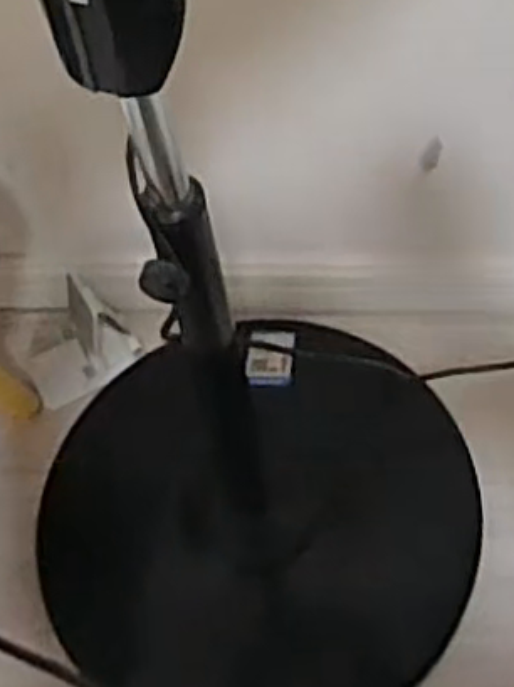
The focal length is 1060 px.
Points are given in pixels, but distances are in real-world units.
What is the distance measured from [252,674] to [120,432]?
247 millimetres

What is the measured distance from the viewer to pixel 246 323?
0.970 metres

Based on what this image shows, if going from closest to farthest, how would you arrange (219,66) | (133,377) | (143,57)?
(143,57) → (219,66) → (133,377)

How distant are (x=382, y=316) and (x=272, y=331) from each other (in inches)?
4.11

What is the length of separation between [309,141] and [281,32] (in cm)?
11.5

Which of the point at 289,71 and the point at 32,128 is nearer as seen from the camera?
the point at 289,71

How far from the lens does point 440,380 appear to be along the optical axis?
973 mm

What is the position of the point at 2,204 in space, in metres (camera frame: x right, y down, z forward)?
(-0.220, -0.122, 0.922)

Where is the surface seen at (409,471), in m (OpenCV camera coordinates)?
(0.132, 0.110, 0.923)

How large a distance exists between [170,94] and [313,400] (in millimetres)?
302

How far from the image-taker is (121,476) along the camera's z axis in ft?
3.307

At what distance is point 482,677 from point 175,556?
298mm

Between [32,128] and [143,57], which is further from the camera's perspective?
[32,128]

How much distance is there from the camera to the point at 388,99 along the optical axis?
82.4 centimetres

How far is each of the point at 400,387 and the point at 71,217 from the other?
33.0 centimetres

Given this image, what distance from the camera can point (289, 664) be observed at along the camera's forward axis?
0.953 m

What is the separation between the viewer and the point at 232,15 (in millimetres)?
763

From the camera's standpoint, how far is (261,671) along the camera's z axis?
3.156 feet

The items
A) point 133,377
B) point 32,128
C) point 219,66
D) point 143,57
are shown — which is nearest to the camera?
point 143,57

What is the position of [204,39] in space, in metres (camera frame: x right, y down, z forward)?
(-0.040, -0.229, 0.783)

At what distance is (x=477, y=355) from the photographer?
3.241ft

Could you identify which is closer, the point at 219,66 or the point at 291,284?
the point at 219,66

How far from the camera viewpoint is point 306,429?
3.112ft
